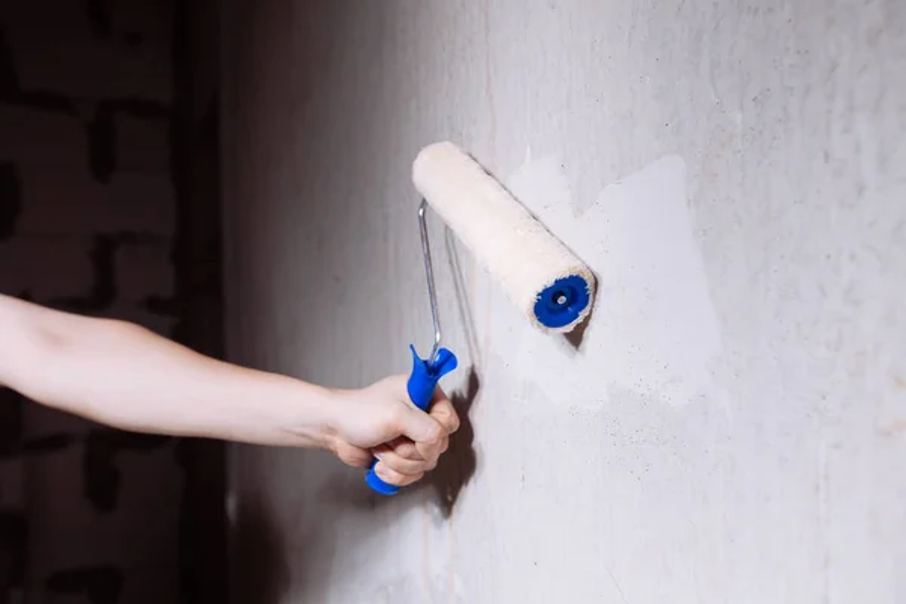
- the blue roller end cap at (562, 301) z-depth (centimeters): 90.8
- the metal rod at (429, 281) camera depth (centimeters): 107.7
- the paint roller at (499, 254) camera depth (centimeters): 92.2
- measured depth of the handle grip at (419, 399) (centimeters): 102.3
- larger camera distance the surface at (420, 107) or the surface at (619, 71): surface at (420, 107)
